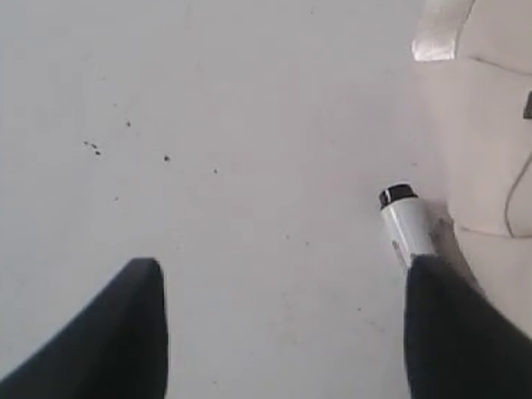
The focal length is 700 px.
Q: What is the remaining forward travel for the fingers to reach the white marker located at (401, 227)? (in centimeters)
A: 10.5 cm
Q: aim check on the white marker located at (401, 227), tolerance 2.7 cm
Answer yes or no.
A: no
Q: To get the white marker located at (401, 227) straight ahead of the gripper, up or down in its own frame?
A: down
